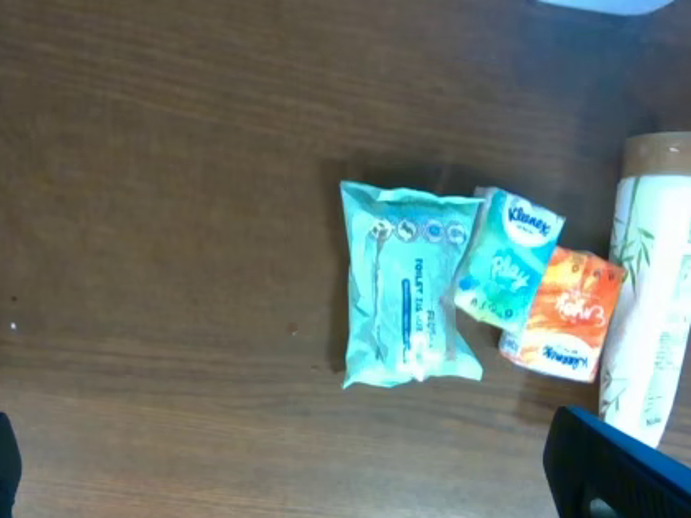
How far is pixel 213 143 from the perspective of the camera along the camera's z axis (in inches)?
12.37

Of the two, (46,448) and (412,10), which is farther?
(412,10)

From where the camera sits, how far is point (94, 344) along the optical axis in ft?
0.999

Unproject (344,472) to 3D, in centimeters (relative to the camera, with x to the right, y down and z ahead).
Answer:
(-0.2, 13.6, 34.2)

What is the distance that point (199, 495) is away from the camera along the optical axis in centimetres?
32.3

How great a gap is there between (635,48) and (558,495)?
0.363 metres

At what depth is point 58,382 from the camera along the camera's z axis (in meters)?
0.301

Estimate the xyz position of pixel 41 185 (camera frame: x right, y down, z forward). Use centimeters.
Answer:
(-17.8, -4.3, 29.4)

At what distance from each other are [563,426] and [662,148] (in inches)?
11.60

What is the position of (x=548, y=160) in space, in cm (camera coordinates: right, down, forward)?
(13.1, -6.4, 36.2)

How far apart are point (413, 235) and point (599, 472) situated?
0.759 ft

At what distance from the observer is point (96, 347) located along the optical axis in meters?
0.305

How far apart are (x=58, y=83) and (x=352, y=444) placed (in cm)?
28.4

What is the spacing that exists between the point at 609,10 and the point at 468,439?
29.2 centimetres

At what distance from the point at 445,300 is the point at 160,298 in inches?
6.65

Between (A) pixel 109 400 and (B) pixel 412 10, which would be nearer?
(A) pixel 109 400

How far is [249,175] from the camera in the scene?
32.0 cm

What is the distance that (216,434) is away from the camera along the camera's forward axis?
323 millimetres

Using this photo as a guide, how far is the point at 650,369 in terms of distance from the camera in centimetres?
33.6

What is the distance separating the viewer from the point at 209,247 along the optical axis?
31.7 centimetres
